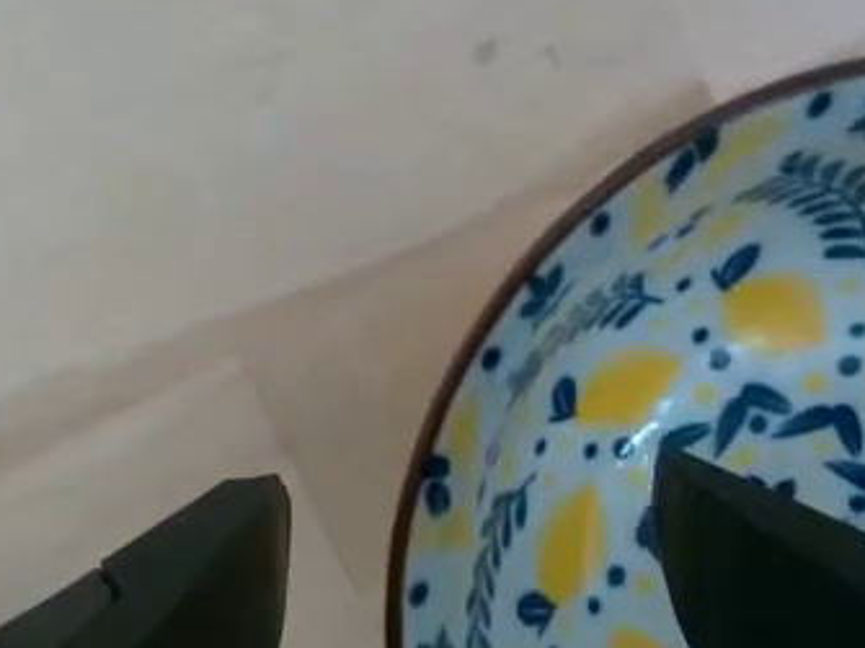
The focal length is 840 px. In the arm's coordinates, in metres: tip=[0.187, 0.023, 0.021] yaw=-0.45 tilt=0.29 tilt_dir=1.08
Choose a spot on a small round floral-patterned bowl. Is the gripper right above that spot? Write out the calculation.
Small round floral-patterned bowl: pixel (863, 300)
Going straight down, the gripper lands at: (440, 430)
Offset right in the image ≈ 0.073 m
Offset up in the image ≈ 0.023 m
Image right, in the arm's axes = (cos(yaw), sin(yaw)) = (cos(-0.45), sin(-0.45)) = (0.900, -0.435)
Image up, in the arm's axes = (-sin(yaw), cos(yaw)) = (0.435, 0.900)
Move = offset right × image right + offset up × image up = 0.073 × (0.900, -0.435) + 0.023 × (0.435, 0.900) = (0.076, -0.011) m
New position = tip + move = (0.187, 0.023) + (0.076, -0.011) = (0.263, 0.012) m
Length of the move = √(0.076² + (-0.011)²) = 0.077 m
Lined up (within 0.02 m)? 0.077 ≥ 0.02, so no
